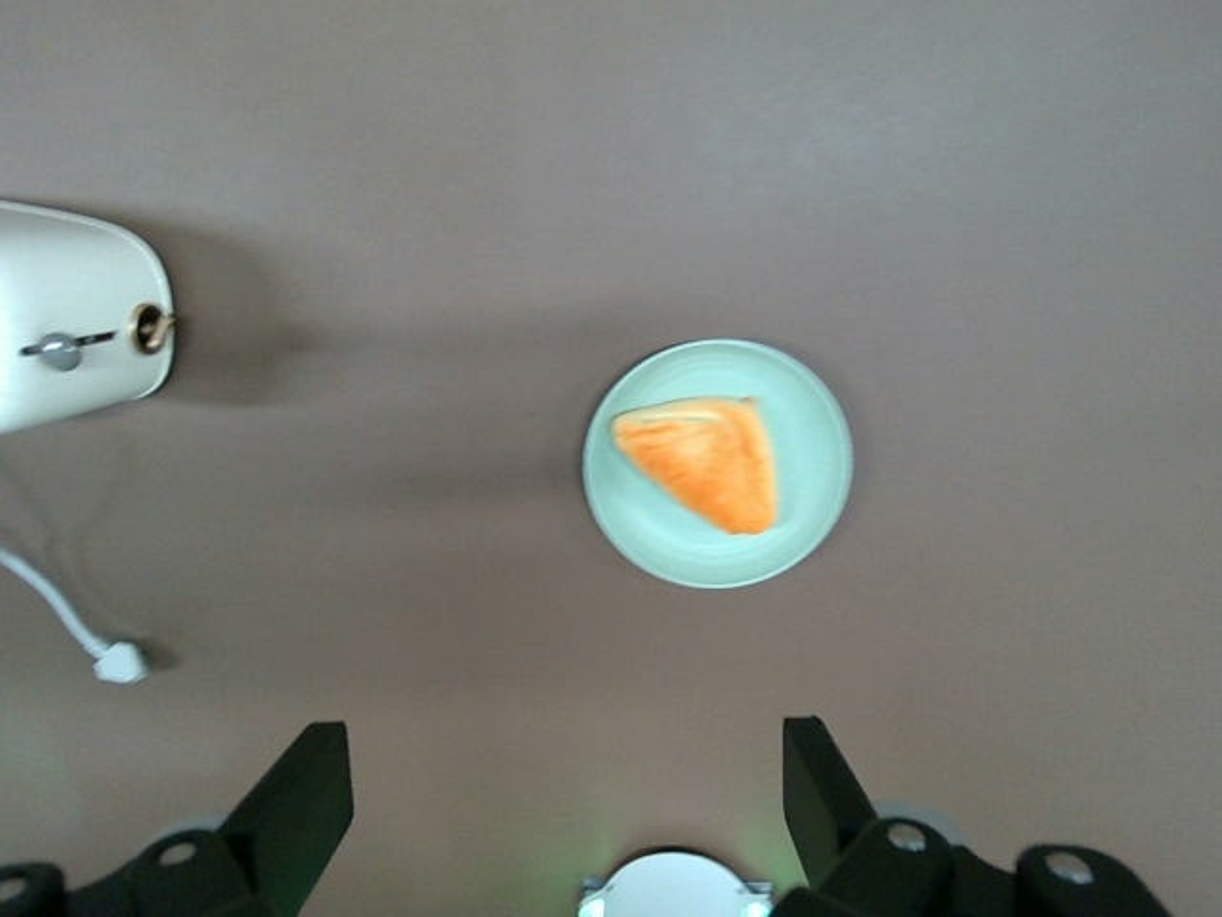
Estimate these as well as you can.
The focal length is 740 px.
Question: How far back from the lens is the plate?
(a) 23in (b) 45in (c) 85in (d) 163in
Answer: (a)

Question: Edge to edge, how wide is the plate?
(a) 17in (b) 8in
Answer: (b)

